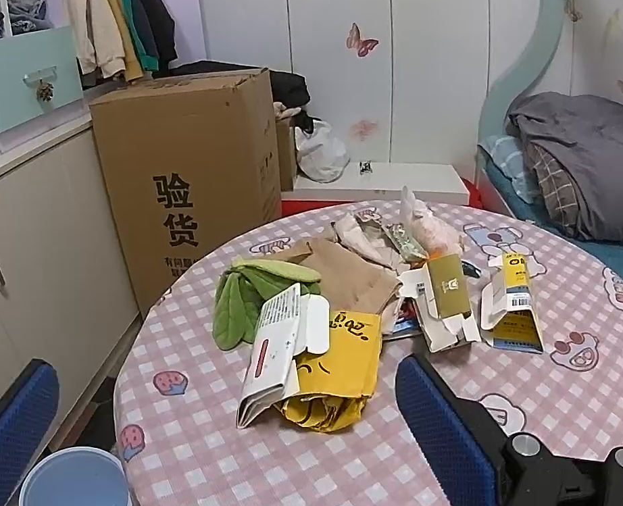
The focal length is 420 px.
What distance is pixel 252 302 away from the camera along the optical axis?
1.206 feet

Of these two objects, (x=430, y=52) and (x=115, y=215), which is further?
(x=430, y=52)

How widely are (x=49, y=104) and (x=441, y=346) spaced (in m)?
1.099

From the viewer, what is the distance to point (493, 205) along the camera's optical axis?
4.620 ft

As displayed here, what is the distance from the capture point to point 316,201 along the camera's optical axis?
1434 mm

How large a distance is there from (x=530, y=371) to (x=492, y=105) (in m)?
1.437

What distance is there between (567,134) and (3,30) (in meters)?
1.616

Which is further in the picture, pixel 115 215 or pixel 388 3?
pixel 388 3

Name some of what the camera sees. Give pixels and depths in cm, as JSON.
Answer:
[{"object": "pink checked tabletop", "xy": [361, 501], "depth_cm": 22.8}]

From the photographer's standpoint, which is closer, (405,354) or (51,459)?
(405,354)

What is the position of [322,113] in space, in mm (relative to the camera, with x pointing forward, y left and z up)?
(1590, -57, 546)

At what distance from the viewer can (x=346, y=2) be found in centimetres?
135.2

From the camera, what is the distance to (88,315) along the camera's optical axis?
104.9cm

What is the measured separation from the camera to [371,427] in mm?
281

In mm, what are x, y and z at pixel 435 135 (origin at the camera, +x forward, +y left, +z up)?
(1584, -512, 460)

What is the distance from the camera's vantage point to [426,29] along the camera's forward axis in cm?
137.4

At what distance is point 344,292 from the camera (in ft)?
1.168

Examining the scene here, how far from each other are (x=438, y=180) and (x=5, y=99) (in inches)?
55.47
